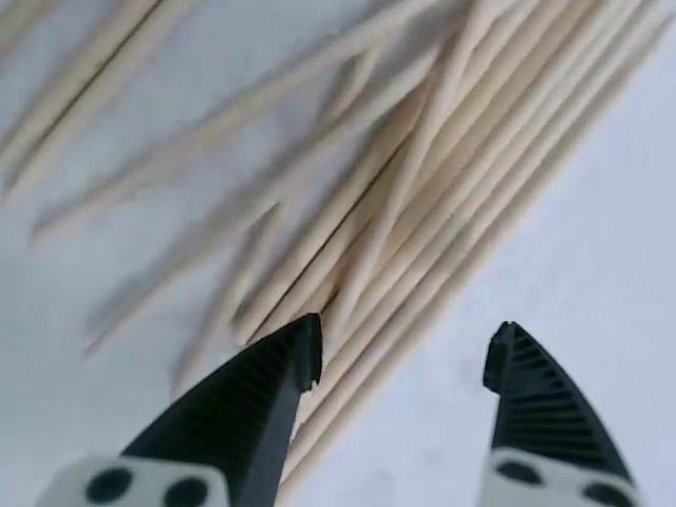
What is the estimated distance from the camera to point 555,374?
0.315 feet

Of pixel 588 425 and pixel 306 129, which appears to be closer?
pixel 588 425

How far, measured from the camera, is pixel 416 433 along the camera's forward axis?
0.179 metres

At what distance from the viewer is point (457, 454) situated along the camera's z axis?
184 millimetres

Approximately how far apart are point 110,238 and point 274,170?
5.3 centimetres

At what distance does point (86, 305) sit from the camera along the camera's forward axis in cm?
15.0

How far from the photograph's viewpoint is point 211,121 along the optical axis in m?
0.134

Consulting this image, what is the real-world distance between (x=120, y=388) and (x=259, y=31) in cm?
12.2

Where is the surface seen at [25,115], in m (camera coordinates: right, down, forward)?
(-0.082, -0.035, 0.129)

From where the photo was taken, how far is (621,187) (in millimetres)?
151

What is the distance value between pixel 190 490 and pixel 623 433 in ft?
0.593

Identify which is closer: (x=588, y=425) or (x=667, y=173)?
(x=588, y=425)

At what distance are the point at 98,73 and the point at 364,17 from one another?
7.2 cm

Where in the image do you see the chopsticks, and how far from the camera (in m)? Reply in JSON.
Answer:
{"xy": [423, 181], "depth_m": 0.145}

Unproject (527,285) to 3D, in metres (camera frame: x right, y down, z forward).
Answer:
(0.065, 0.013, 0.161)

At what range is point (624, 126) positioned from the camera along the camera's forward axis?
144mm

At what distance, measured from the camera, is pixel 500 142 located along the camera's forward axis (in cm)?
14.3

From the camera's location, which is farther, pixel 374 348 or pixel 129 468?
pixel 374 348
